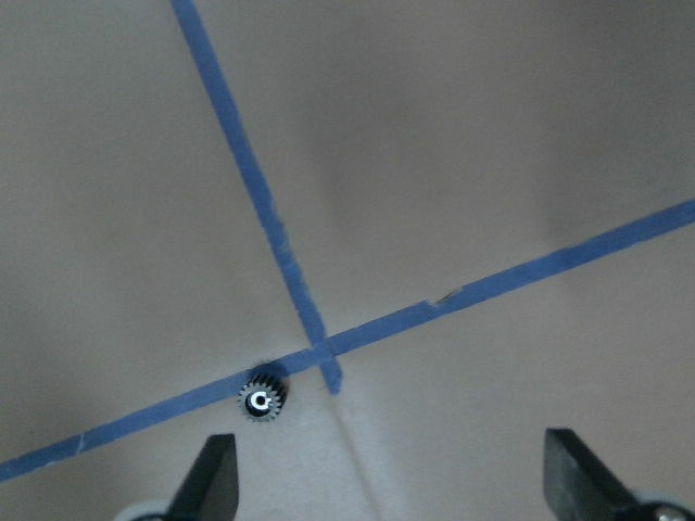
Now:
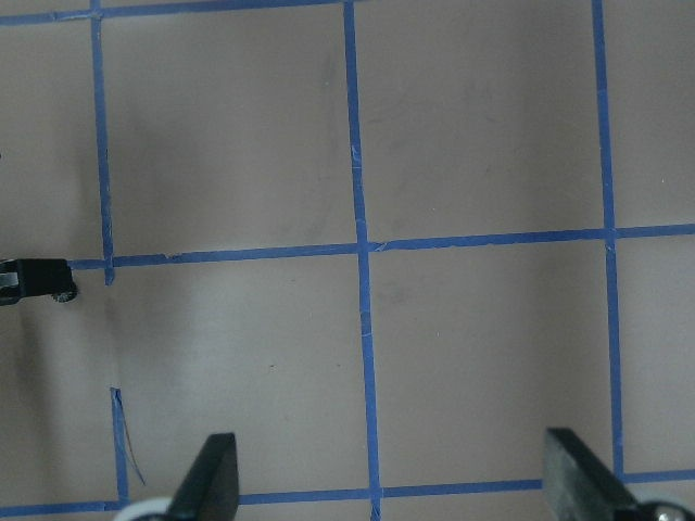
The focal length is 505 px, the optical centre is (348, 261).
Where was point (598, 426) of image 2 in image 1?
out of view
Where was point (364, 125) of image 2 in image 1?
out of view
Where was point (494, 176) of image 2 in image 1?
out of view
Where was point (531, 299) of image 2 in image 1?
out of view
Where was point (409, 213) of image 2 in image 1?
out of view
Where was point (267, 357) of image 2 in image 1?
hidden
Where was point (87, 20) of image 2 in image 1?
out of view
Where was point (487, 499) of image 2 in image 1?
out of view
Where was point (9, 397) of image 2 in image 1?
out of view
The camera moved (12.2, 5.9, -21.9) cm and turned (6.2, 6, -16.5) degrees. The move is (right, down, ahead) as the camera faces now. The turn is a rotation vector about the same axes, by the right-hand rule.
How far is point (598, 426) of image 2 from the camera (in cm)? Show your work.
In image 1: out of view, so can't triangulate
Depth ≈ 49.0 cm
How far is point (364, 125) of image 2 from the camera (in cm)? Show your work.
In image 1: out of view, so can't triangulate
Depth ≈ 48.2 cm
